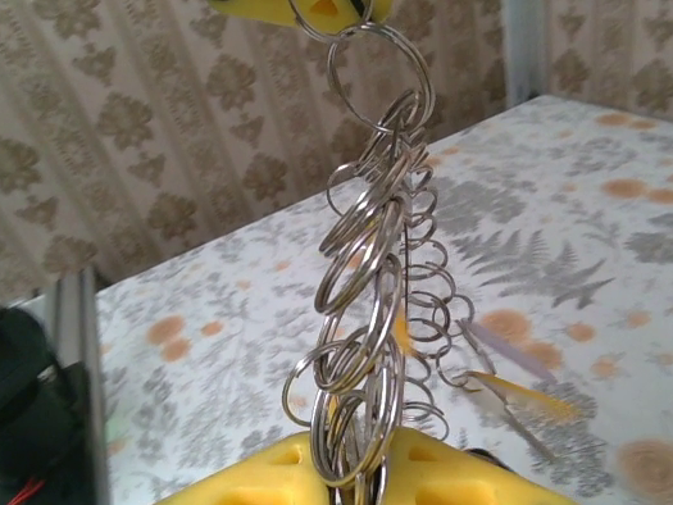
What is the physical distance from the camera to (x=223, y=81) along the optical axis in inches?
25.77

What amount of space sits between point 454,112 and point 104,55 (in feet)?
1.698

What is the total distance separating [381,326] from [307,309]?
0.399 metres

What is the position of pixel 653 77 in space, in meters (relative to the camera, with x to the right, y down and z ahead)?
(0.415, -0.229, 0.645)

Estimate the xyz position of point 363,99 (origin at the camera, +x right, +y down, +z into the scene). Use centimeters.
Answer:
(4.0, -22.7, 74.7)

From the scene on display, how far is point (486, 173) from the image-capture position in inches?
24.13

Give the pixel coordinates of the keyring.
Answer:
[355,394]

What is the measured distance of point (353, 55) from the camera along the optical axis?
0.712 meters

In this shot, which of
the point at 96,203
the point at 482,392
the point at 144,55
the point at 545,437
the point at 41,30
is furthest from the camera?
the point at 96,203

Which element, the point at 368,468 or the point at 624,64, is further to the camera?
the point at 624,64

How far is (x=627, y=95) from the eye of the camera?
2.267 ft

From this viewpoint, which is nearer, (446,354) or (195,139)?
(446,354)

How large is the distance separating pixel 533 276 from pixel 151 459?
1.150 feet

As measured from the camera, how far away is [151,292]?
1.909 feet

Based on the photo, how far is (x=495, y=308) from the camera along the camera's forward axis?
0.419m

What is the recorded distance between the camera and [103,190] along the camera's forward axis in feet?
2.123

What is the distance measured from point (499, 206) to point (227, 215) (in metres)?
0.385

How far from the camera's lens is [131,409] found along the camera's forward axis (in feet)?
1.412
